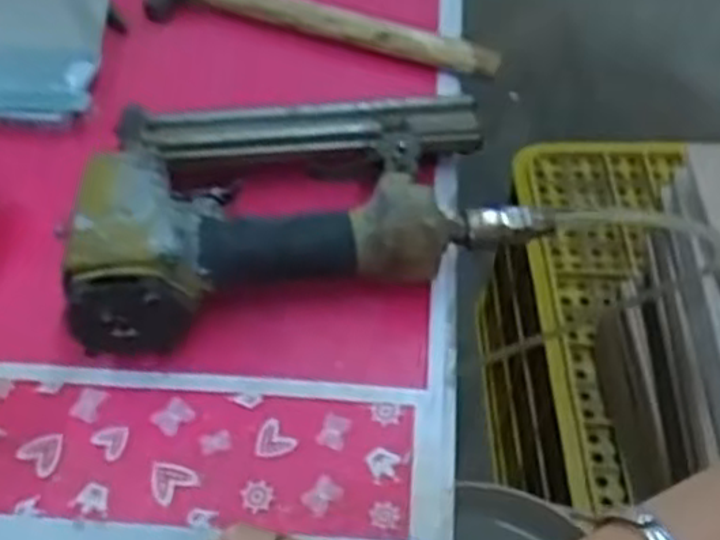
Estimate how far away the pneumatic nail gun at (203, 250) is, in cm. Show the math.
Endpoints: (74, 338), (543, 214)
Physical span ≈ 27.0 cm
Span in the image = √((543 − 74)² + (338 − 214)²) = 485 px
Focal length ≈ 930 px
Depth = focal length × physical span ÷ span in the image = 930 × 27.0 ÷ 485 = 51.8 cm
